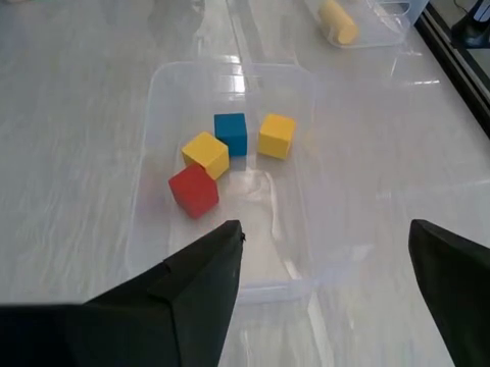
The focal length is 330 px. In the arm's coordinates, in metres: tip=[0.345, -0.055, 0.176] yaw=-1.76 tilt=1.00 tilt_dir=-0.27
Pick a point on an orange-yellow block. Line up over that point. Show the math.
Orange-yellow block: at (275, 135)
Spot straight below the gripper: (277, 346)
Gap right in the picture: about -0.011 m
Gap up in the picture: about 0.176 m
Picture right, in the arm's axes = (cos(yaw), sin(yaw)) = (cos(-1.76), sin(-1.76)) = (-0.188, -0.982)
Picture up, in the arm's axes = (-sin(yaw), cos(yaw)) = (0.982, -0.188)
Move = gap right * picture right + gap up * picture up = -0.011 * (-0.188, -0.982) + 0.176 * (0.982, -0.188) = (0.175, -0.022) m
Goal = tip + move = (0.345, -0.055) + (0.175, -0.022) = (0.520, -0.077) m
Distance to move = sqrt(0.175^2 + (-0.022)^2) = 0.176 m
Lined up already (within 0.02 m)? 0.176 >= 0.02, so no
